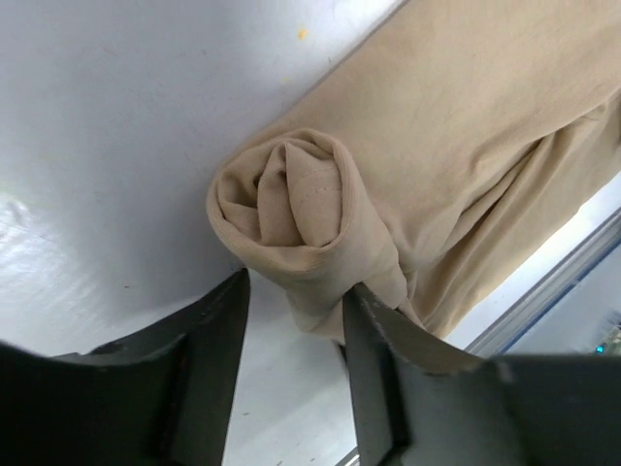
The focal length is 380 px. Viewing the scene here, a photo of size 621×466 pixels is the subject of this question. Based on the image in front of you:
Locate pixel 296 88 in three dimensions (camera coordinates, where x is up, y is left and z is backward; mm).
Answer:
(47, 4, -121)

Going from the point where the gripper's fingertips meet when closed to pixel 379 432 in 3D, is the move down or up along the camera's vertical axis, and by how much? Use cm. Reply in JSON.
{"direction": "down", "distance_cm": 2.1}

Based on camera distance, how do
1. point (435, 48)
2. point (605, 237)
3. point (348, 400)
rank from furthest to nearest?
point (605, 237), point (348, 400), point (435, 48)

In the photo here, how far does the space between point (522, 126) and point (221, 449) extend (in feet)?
0.636

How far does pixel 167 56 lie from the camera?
9.7cm

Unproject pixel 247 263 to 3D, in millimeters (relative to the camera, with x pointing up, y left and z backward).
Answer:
(-9, 20, -124)

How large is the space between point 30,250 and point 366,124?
0.378ft

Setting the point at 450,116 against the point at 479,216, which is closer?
the point at 450,116

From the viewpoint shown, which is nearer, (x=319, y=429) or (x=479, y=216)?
(x=479, y=216)

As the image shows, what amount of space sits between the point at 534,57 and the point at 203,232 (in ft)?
0.539

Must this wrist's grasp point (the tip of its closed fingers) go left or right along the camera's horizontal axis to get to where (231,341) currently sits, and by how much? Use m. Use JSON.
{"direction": "left", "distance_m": 0.019}

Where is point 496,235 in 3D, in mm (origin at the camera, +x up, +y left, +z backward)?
(0, -113, -229)

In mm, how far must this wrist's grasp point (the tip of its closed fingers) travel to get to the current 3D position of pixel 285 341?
56

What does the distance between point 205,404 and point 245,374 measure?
0.321 ft

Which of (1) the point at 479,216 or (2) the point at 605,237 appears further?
(2) the point at 605,237

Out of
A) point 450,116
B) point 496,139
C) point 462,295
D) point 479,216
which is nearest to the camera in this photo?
point 450,116

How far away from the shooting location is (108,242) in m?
0.115

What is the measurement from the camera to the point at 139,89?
0.320 feet

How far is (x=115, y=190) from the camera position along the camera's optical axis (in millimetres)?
108

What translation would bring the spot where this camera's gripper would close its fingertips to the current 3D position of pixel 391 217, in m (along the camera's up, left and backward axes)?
(0.026, -0.043, -0.024)

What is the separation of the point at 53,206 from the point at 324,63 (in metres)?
0.090

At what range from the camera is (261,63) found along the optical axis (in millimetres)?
111

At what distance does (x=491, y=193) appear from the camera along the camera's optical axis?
0.209 m

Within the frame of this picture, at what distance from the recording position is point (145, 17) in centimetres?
9.0

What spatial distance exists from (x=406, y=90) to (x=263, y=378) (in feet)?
0.507

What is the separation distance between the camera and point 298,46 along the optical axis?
114 mm

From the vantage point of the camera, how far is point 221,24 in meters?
0.100
